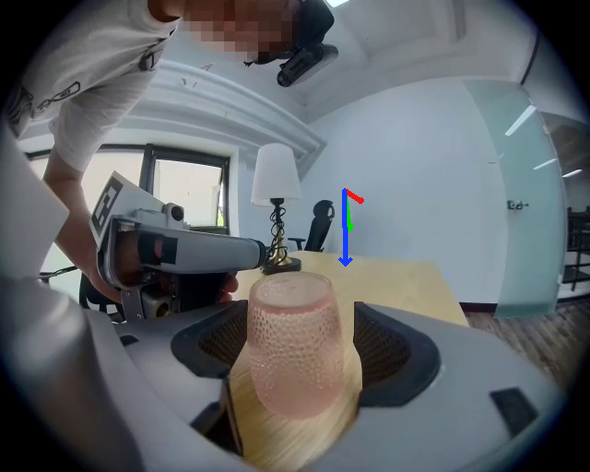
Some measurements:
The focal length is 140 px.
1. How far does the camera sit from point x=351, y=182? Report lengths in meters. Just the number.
1.47
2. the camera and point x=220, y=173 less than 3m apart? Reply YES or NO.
YES
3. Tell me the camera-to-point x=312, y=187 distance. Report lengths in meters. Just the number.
1.85
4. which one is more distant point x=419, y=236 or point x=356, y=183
point x=356, y=183
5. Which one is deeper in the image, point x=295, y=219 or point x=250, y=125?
point x=295, y=219
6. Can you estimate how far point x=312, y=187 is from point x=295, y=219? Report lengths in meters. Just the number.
0.51
